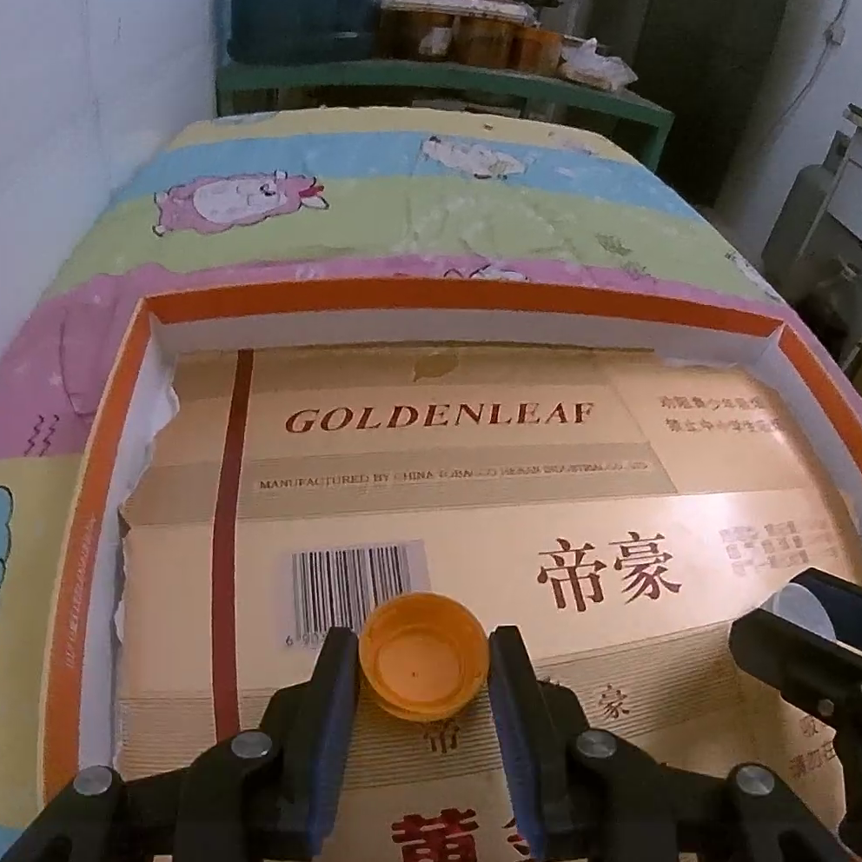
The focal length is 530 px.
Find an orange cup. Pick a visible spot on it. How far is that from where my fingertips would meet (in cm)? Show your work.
Where the fingertips would meet: pixel (424, 644), depth ≈ 13.1 cm
Orange cup: pixel (424, 652), depth ≈ 12.4 cm
Forward = object depth − fingertip depth = 12.4 − 13.1 = -0.7 cm
Right of the fingertips ≈ 0.0 cm
Down from the fingertips ≈ 0.0 cm
Total distance = √(forward² + right² + down²) = √((-0.7)² + 0.0² + 0.0²) = 0.7 cm
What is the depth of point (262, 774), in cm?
7.3
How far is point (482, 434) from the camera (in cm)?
18.4
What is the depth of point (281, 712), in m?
0.091
